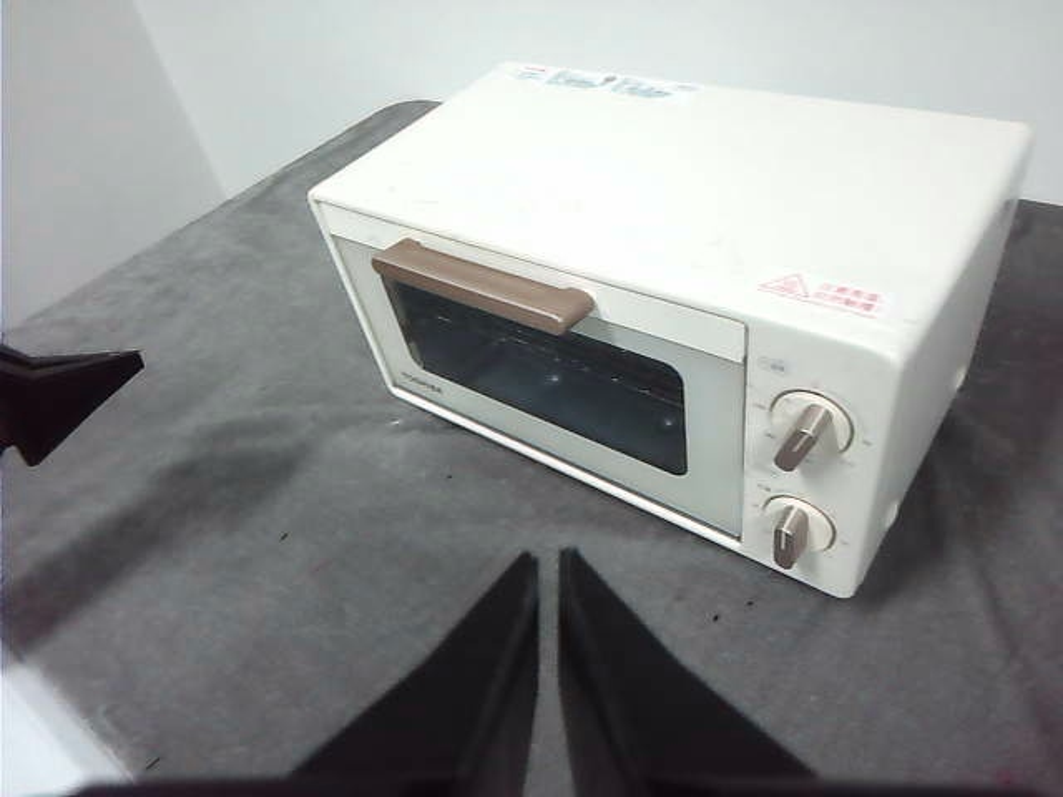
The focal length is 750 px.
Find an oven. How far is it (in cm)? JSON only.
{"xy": [698, 185], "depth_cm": 39.6}
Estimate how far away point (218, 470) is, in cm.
59.1
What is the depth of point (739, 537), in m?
0.435
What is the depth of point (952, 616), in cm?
41.7
